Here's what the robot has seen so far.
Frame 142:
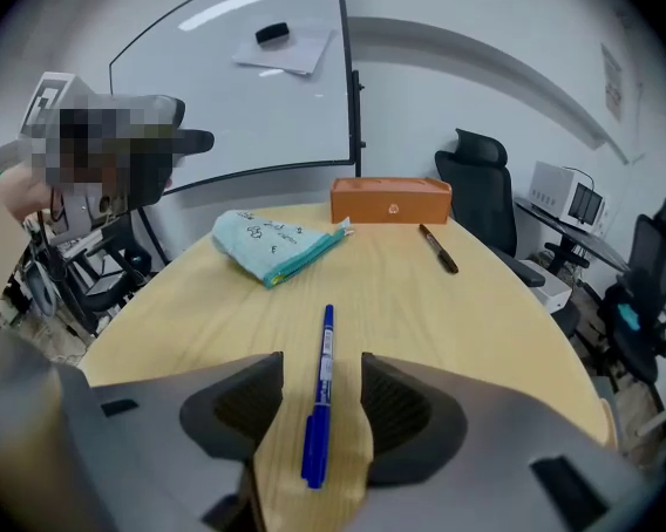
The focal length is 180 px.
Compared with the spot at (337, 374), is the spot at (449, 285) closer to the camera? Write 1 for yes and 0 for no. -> 0
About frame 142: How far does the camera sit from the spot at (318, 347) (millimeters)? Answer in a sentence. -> The spot at (318, 347) sits about 140mm away.
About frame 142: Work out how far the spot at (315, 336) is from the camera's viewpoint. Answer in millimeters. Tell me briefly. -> Approximately 149mm.
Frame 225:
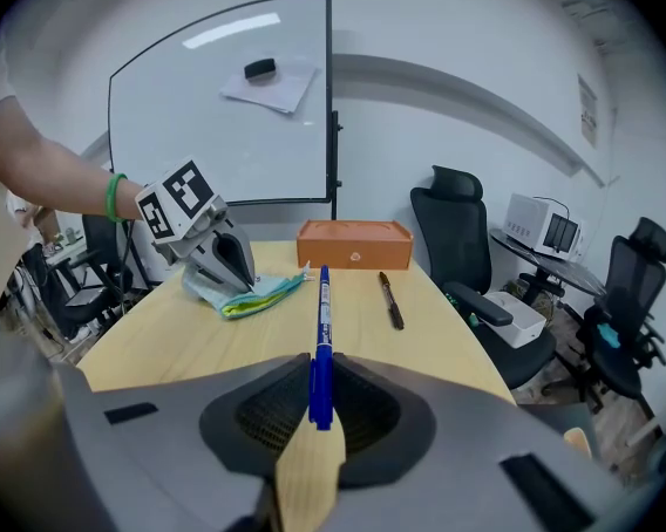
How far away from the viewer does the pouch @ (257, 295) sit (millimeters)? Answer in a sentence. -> I'd estimate 251mm.
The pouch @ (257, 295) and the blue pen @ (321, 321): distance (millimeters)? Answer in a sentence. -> It's about 157mm.
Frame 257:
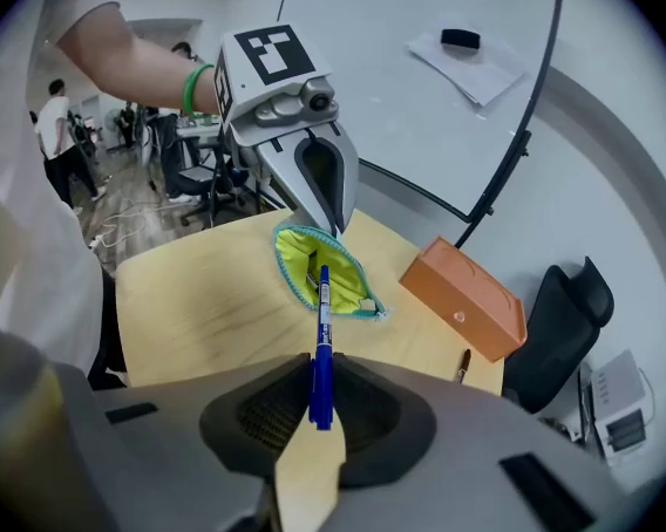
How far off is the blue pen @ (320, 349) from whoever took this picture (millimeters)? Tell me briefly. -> Maybe 115mm.
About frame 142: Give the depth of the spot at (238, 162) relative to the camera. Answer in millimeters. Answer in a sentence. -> That's 579mm.
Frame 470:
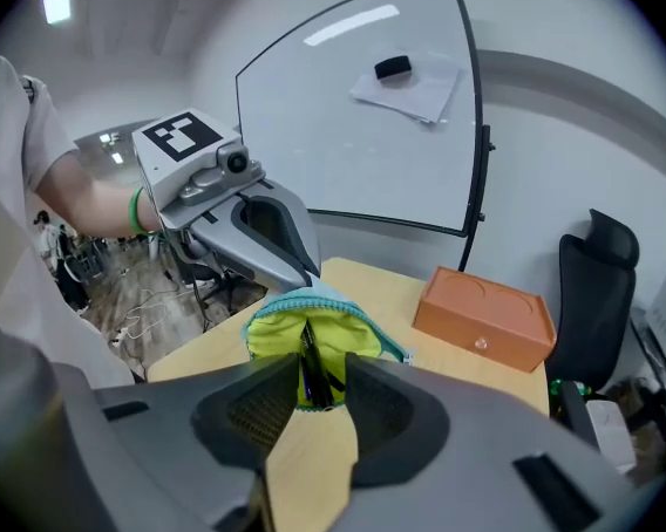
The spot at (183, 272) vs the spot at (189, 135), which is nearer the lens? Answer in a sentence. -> The spot at (189, 135) is nearer.
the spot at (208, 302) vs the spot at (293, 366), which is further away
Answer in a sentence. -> My answer is the spot at (208, 302).
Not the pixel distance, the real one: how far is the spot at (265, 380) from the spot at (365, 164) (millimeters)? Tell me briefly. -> About 654mm.
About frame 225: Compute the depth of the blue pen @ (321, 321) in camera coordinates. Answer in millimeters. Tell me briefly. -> Maybe 134mm.
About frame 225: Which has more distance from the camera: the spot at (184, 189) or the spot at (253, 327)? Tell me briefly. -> the spot at (253, 327)
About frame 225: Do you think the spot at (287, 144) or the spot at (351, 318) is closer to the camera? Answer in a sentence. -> That's the spot at (351, 318).
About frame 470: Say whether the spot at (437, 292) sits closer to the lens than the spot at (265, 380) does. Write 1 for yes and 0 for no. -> 0
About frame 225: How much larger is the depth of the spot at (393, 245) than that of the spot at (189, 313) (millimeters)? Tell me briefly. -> Roughly 115mm farther from the camera.
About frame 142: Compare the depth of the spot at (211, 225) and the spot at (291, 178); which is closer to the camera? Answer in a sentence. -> That's the spot at (291, 178).
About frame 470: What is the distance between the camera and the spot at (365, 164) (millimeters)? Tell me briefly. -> About 563mm from the camera.
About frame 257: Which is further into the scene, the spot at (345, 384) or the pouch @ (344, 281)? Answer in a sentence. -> The farther one is the pouch @ (344, 281).
